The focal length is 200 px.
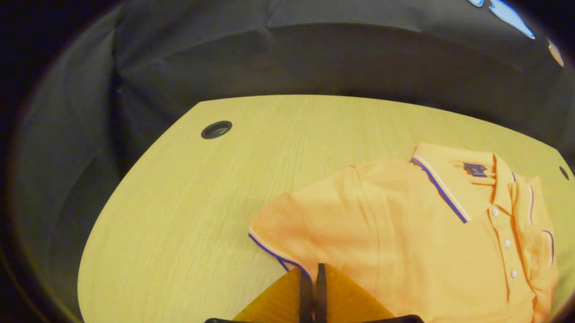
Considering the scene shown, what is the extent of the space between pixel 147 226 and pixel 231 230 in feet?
0.419

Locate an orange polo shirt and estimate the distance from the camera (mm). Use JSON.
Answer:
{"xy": [432, 249], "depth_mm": 133}

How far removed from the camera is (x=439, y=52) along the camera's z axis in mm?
278

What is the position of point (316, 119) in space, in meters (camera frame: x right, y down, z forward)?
(0.051, -0.088, 0.353)

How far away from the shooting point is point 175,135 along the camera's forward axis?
370mm

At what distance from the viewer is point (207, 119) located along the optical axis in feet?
1.327

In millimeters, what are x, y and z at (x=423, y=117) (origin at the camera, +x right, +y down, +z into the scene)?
(274, -112, 337)

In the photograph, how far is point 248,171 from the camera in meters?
0.260

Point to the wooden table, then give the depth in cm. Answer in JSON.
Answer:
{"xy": [174, 217], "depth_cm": 20.9}

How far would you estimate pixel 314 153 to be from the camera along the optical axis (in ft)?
0.902

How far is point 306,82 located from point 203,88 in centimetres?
28.4

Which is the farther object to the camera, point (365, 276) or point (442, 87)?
point (442, 87)

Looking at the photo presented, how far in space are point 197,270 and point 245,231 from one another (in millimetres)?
68

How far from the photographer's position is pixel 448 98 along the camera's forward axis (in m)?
0.341

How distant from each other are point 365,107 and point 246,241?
0.357m

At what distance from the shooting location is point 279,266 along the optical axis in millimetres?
150

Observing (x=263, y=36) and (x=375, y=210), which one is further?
(x=263, y=36)

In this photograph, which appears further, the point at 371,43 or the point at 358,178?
the point at 371,43

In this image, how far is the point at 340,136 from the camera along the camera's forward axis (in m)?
0.301
